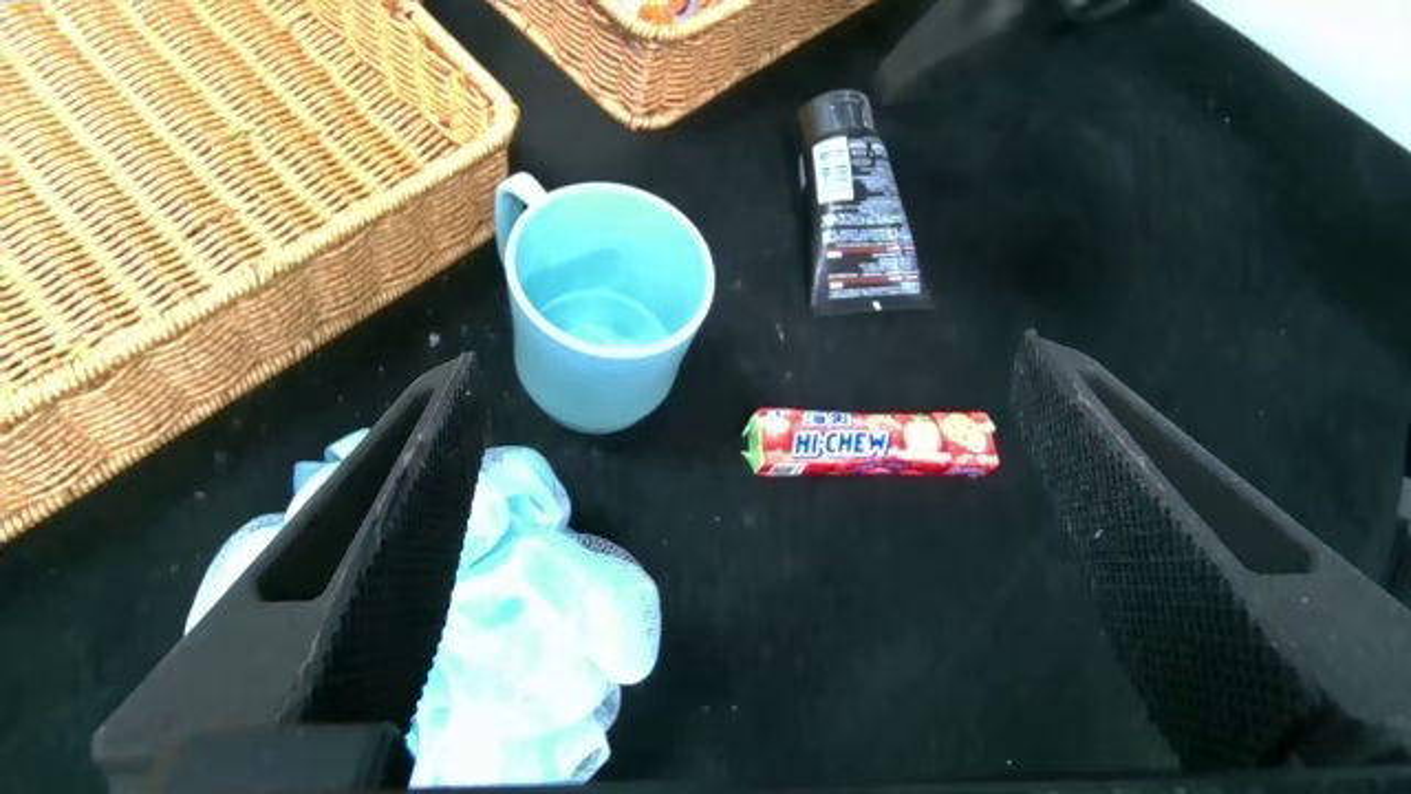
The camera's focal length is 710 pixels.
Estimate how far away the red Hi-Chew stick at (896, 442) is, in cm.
36.5
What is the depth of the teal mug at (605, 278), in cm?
30.5
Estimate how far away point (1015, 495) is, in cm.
36.7
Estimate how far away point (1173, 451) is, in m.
0.09
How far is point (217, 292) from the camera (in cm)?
26.1
